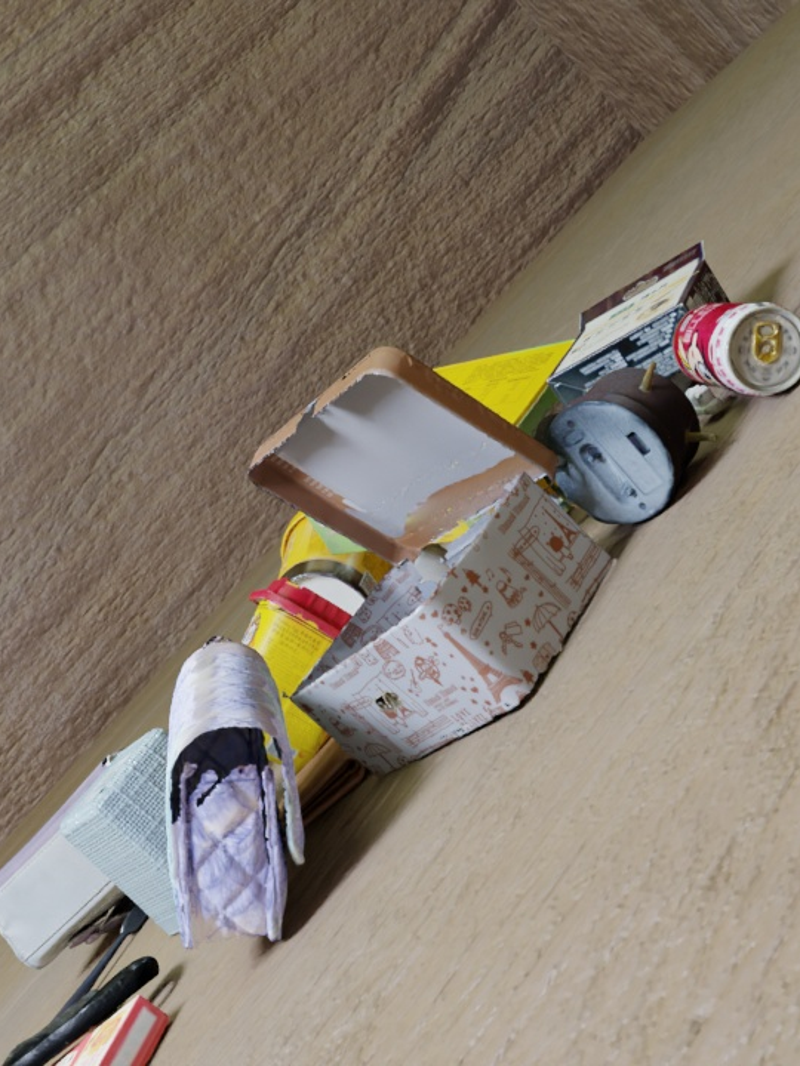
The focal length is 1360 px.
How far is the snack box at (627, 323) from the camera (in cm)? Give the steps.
Edges: (555, 395), (726, 293)
Real size: about 14.2 cm
Size in the image = sqrt((726 - 555)^2 + (395 - 293)^2) = 199 px
Distance from the camera = focal length * real size / size in the image = 1360 * 14.2 / 199 = 97.0 cm
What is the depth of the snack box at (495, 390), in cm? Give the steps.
Edges: (288, 543), (569, 342)
Real size: about 26.8 cm
Size in the image = sqrt((569 - 288)^2 + (543 - 342)^2) = 345 px
Distance from the camera = focal length * real size / size in the image = 1360 * 26.8 / 345 = 105.6 cm
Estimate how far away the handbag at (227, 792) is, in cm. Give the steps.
Edges: (231, 640), (237, 934)
Real size: about 17.3 cm
Size in the image = sqrt((237 - 231)^2 + (934 - 640)^2) = 294 px
Distance from the camera = focal length * real size / size in the image = 1360 * 17.3 / 294 = 80.0 cm
